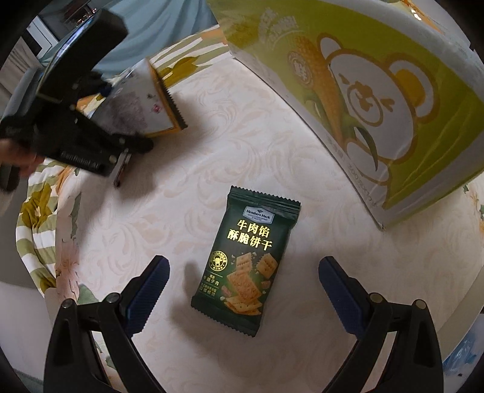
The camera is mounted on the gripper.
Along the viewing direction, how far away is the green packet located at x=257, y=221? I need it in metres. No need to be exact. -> The depth is 0.12 m.
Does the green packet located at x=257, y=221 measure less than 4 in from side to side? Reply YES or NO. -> YES.
